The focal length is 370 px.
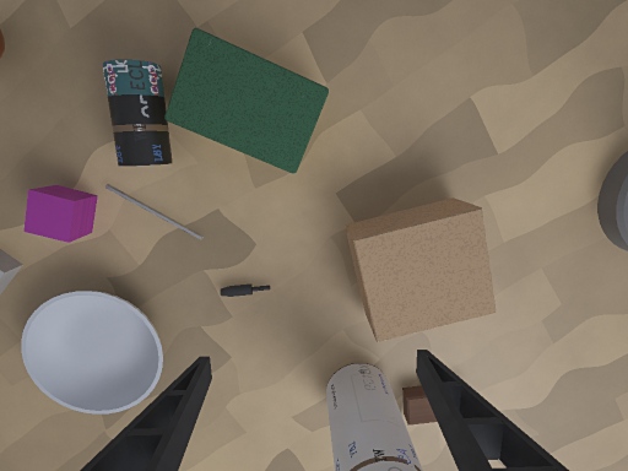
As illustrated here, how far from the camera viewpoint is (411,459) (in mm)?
215

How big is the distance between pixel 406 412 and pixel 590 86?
0.922 feet

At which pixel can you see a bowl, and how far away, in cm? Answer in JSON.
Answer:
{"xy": [92, 352], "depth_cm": 28.9}

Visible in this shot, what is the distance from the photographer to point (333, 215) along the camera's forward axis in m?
0.28

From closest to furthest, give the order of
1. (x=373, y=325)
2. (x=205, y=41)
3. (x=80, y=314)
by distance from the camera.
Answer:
1. (x=205, y=41)
2. (x=373, y=325)
3. (x=80, y=314)

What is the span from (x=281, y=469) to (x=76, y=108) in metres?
0.33

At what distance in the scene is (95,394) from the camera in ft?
0.94

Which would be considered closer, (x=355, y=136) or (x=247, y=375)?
(x=355, y=136)

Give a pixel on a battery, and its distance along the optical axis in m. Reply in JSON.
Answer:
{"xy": [137, 112], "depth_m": 0.223}

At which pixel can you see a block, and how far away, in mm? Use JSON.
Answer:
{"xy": [60, 212], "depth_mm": 238}

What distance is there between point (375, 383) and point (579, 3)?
0.30m

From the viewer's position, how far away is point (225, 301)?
288 mm

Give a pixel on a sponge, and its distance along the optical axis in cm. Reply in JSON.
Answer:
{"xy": [245, 102], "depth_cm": 22.1}

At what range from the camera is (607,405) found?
326mm

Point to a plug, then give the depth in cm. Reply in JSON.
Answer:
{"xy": [241, 290], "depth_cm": 27.8}

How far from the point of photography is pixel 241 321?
0.959ft

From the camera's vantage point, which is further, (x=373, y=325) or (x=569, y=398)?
(x=569, y=398)

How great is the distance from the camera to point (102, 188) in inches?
10.37

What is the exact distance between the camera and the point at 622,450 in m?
0.34

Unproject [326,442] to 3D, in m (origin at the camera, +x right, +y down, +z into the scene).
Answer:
(0.011, 0.180, 0.322)

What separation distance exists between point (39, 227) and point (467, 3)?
1.037ft

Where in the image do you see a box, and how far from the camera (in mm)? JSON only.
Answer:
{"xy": [422, 268], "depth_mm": 239}

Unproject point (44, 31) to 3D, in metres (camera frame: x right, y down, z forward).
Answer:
(-0.173, -0.131, 0.239)
